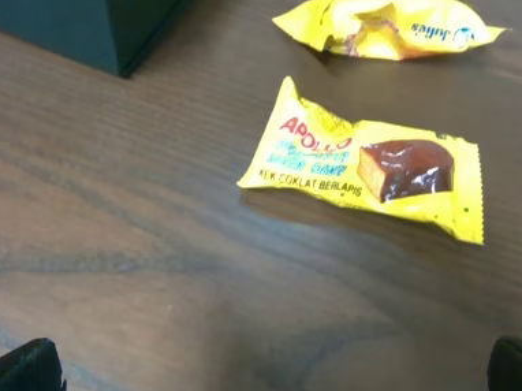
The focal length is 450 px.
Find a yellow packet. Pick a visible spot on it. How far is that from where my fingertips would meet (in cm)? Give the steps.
Where the fingertips would meet: pixel (267, 372), depth ≈ 9.5 cm
Yellow packet: pixel (401, 171), depth ≈ 19.5 cm
Forward = object depth − fingertip depth = 19.5 − 9.5 = 10.0 cm
Right of the fingertips ≈ 5.9 cm
Down from the fingertips ≈ -5.2 cm
Distance = √(forward² + right² + down²) = √(10.0² + 5.9² + (-5.2)²) = 12.7 cm
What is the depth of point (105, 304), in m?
0.175
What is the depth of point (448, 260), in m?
0.206
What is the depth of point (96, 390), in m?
0.161
